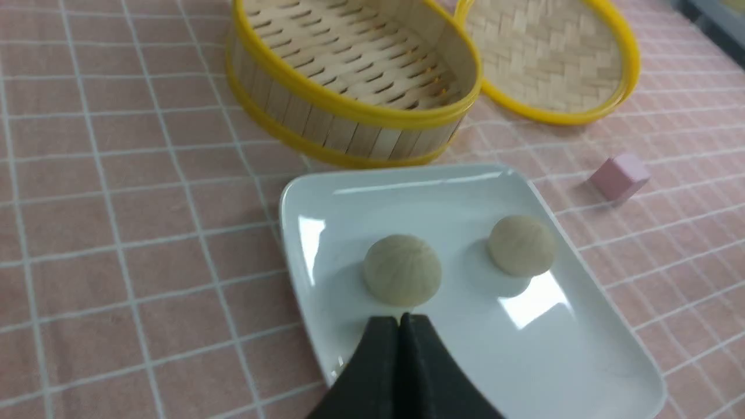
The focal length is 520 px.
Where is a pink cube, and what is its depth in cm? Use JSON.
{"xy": [619, 178], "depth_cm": 51.5}
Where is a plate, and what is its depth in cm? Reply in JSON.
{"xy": [544, 348], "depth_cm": 37.9}
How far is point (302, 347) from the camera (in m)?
0.321
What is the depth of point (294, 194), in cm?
36.6
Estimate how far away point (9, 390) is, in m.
0.255
